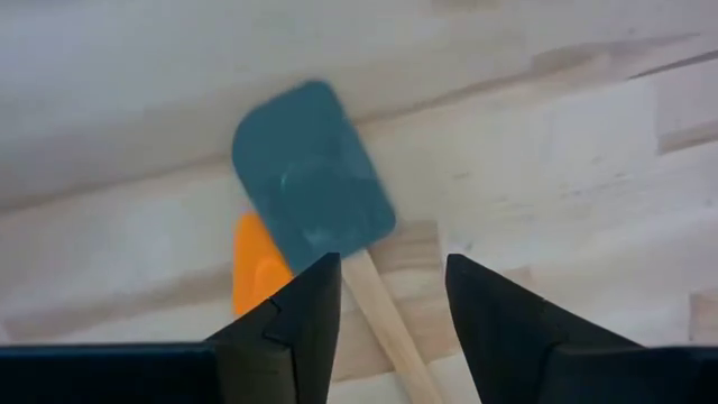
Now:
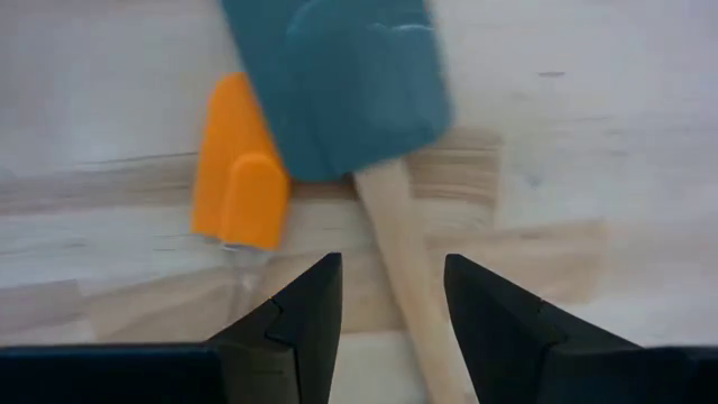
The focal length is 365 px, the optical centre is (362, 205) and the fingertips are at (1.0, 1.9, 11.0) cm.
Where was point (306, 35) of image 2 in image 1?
[292, 182]
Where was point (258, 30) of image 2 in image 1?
[262, 185]
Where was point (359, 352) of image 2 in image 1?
[355, 392]
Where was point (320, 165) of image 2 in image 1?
[311, 260]
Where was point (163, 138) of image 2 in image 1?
[208, 257]
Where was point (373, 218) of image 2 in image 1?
[353, 291]
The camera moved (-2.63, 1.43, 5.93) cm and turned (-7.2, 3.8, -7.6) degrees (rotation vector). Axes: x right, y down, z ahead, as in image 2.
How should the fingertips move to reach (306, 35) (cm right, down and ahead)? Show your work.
Same point in image 1: (292, 182)
Lens distortion: small
Corrected for the turn = (292, 182) rotated by (7.2, -3.8, 7.6) degrees = (272, 124)
Disparity in y = 124 - 35 = 89 px
Pixels from centre = 124 - 205 = -81 px
Depth = (focal length * move down - pixels from centre * move ahead) / disparity = (365 * 1.43 - (-81) * 5.93) / 89 = (521.95 - (-480.33)) / 89 = 1002.28 / 89 = 11.3 cm
Right of the camera = (x - centre x) * depth / focal length = (306 - 362) * 11.3 / 365 = -1.7 cm
Down from the camera = (y - centre y) * depth / focal length = (35 - 205) * 11.3 / 365 = -5.3 cm
From the fingertips = (right, down, depth) - fingertips = (-1.7, -5.3, 11.3) - (1.0, 1.9, 11.0) = (-2.7, -7.2, 0.3) cm
Would closing now pinch that exact spot? no
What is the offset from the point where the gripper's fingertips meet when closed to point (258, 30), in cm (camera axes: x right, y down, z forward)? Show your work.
Same point in image 1: (262, 185)
Lens distortion: small
Corrected for the turn = (262, 185) rotated by (7.2, -3.8, 7.6) degrees = (240, 122)
Disparity in y = 122 - 30 = 92 px
Pixels from centre = 122 - 205 = -83 px
Depth = (focal length * move down - pixels from centre * move ahead) / disparity = (365 * 1.43 - (-83) * 5.93) / 92 = (521.95 - (-492.19)) / 92 = 1014.14 / 92 = 11.0 cm
Right of the camera = (x - centre x) * depth / focal length = (258 - 362) * 11.0 / 365 = -3.1 cm
Down from the camera = (y - centre y) * depth / focal length = (30 - 205) * 11.0 / 365 = -5.3 cm
From the fingertips = (right, down, depth) - fingertips = (-3.1, -5.3, 11.0) - (1.0, 1.9, 11.0) = (-4.1, -7.2, 0.0) cm
Would closing now pinch that exact spot? no
